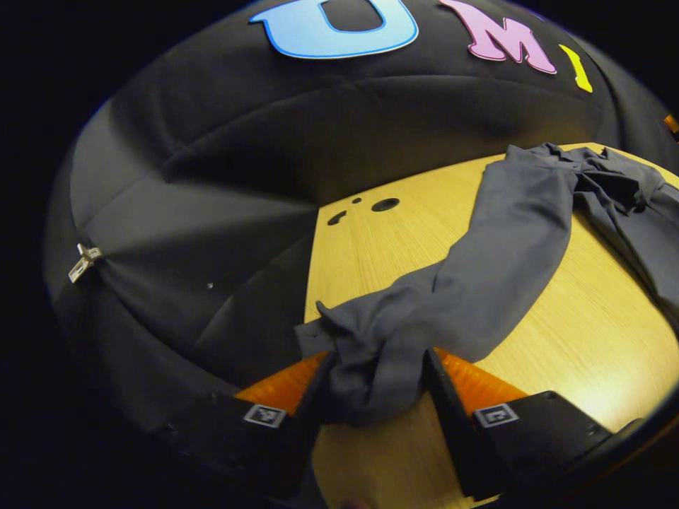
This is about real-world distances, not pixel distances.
### Distance between pixel 416,237 and pixel 370,399 please
21.6 centimeters

### What is the distance between the spot at 367,382 and pixel 324,242, measured point to point?
25.8 centimeters

### Give me the range from the camera to pixel 305,118.
34.4 centimeters

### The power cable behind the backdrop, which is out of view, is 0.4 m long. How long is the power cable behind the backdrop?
The power cable is 0.4 m long.

### How far from the camera would you say the spot at 367,382 is?
12.9 centimeters

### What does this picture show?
A gripper with orange and black fingers reaches toward a long piece of grey cloth lying on a light wooden surface, with a black fabric backdrop bearing colourful letters behind it.

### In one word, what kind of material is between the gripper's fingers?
Fabric

